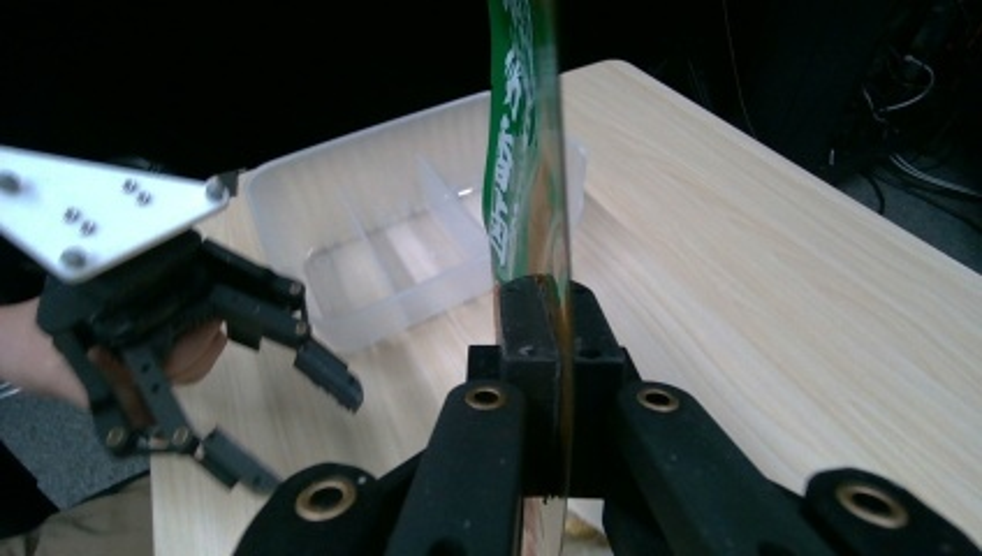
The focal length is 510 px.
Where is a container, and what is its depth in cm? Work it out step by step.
Pixel: (367, 202)
Endpoints: (361, 132), (425, 318)
Span in pixels = sqrt((425 - 361)^2 + (318 - 132)^2) = 197 px
Actual span ≈ 16.3 cm
Distance from the camera = focal length * actual span / span in pixels = 510 * 16.3 / 197 = 42.2 cm
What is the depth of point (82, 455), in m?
1.014
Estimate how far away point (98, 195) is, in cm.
16.6
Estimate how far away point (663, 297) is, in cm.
39.6
